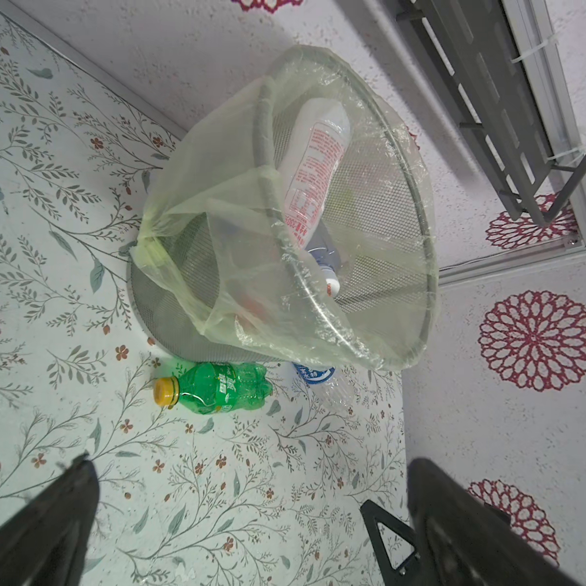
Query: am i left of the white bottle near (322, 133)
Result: yes
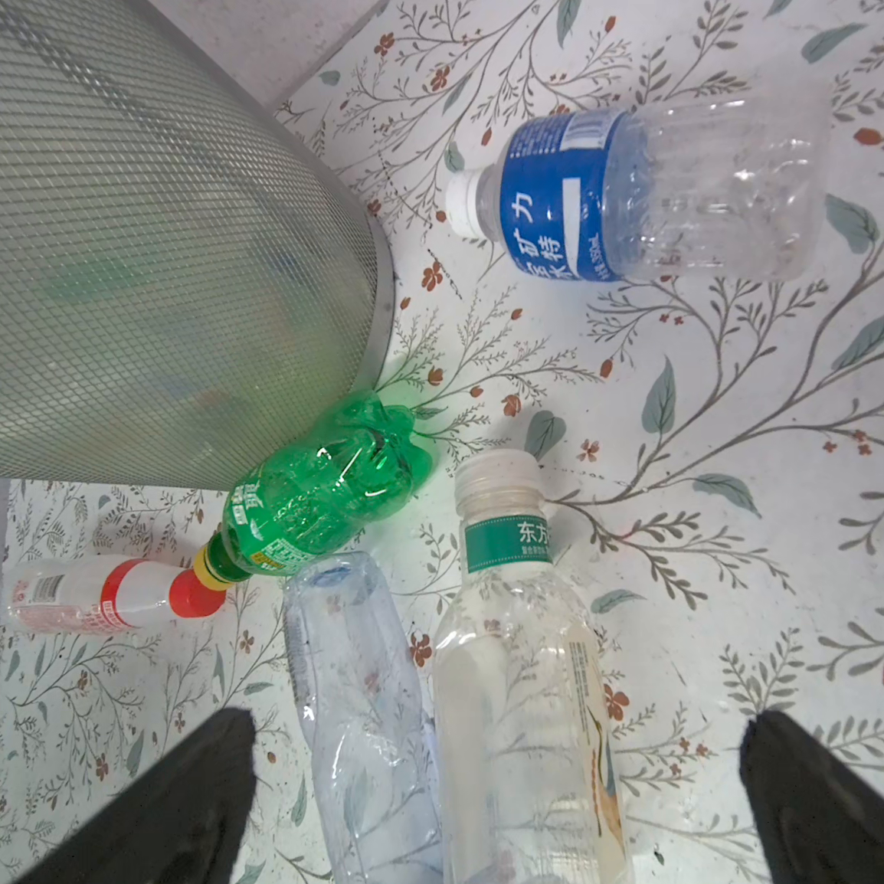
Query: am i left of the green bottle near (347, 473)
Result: no
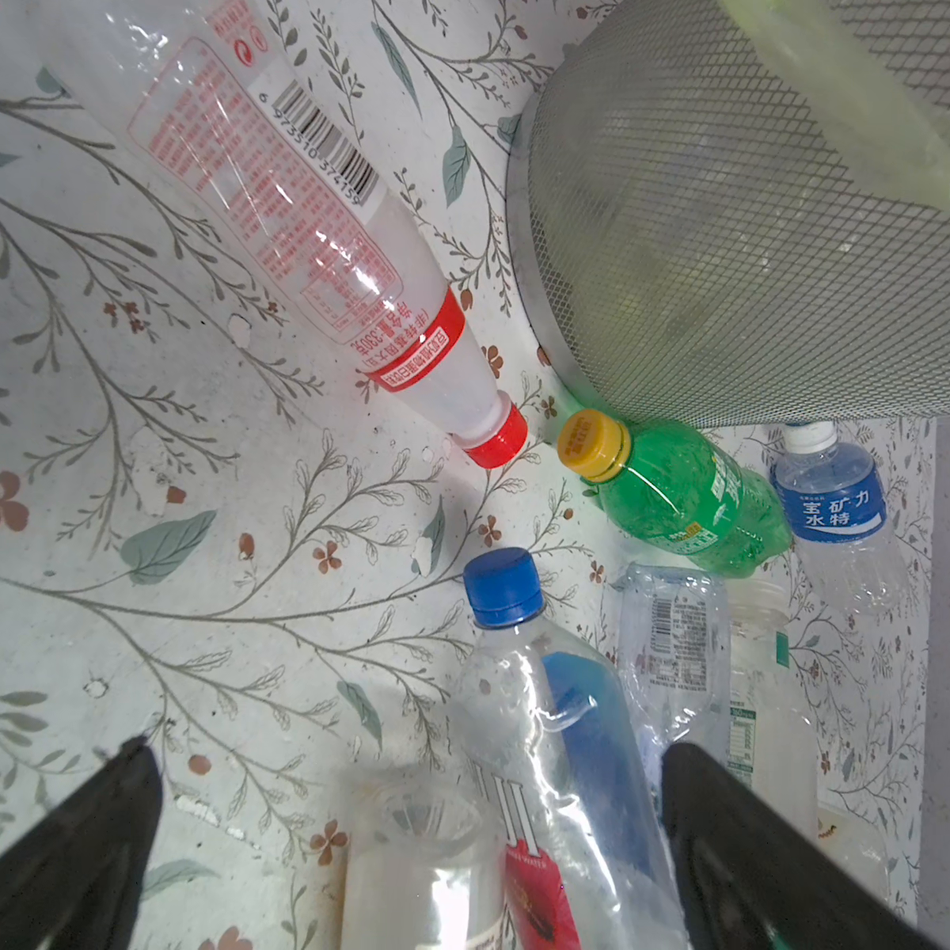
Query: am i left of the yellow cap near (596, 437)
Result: yes
